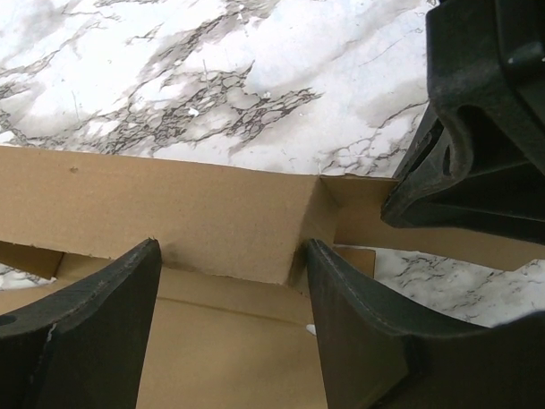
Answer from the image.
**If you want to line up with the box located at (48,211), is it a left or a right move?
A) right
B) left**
B

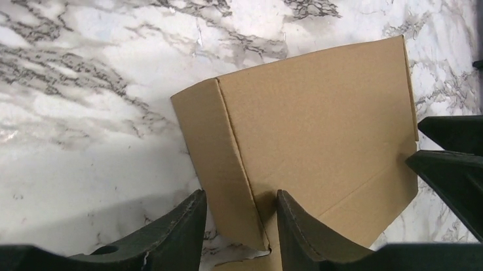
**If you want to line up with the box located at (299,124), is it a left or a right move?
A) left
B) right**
B

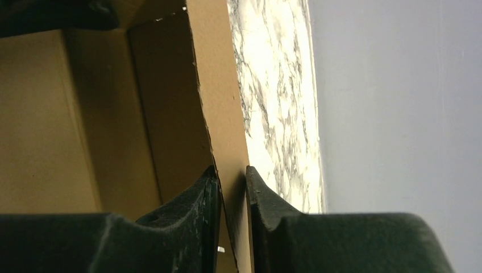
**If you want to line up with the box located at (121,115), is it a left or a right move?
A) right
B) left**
B

